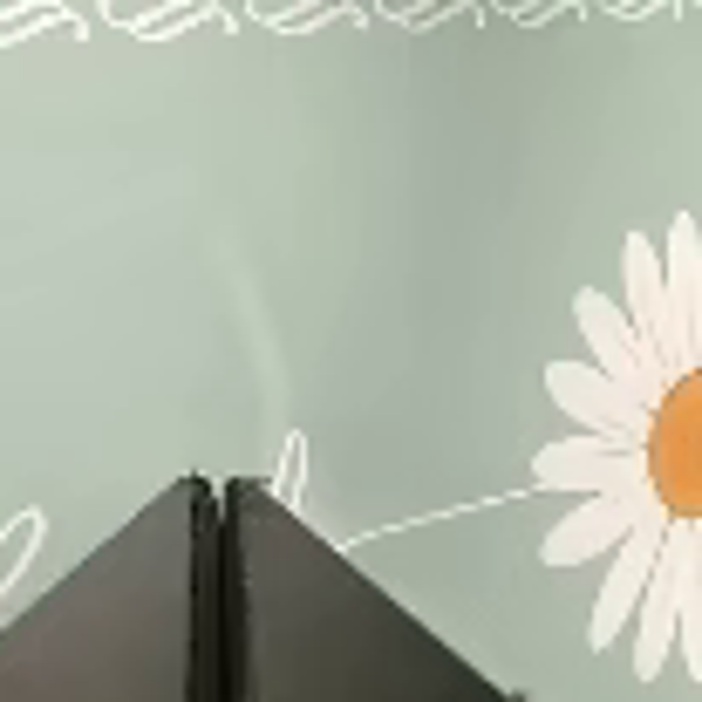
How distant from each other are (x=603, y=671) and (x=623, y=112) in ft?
0.454

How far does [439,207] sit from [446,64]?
3.2 cm

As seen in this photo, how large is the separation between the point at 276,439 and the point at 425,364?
0.044m

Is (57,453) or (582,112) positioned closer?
(57,453)

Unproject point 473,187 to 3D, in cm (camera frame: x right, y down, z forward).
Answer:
(2.8, -3.8, 37.8)

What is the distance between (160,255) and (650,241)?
14.6 centimetres

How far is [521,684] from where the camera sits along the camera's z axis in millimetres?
396

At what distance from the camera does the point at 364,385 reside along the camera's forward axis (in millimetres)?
360

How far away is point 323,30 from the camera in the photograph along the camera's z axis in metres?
0.348

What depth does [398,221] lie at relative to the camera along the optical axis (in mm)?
364

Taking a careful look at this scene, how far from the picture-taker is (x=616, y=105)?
0.406 meters

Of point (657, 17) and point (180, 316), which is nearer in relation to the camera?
point (180, 316)

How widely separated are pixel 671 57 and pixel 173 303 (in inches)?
6.34

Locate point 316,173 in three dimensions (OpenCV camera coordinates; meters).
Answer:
(-0.007, -0.038, 0.349)

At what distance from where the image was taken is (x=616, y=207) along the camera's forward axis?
40.8 cm

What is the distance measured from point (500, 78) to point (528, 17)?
0.017m

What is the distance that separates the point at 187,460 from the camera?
0.332 metres

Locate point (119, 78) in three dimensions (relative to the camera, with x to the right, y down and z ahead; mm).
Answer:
(-45, -53, 317)

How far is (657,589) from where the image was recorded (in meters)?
0.424

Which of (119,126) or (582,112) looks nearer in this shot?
(119,126)

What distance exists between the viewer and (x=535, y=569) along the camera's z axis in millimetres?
397
